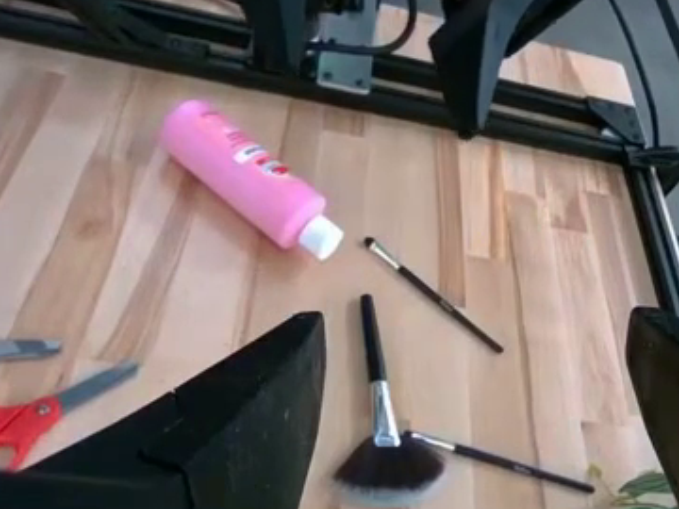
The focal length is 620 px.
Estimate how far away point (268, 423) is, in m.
0.08
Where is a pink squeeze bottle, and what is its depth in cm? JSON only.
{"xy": [274, 198], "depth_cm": 45.3}
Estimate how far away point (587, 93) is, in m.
0.70
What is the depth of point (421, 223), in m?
0.53
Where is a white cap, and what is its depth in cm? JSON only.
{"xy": [319, 236], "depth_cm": 45.6}
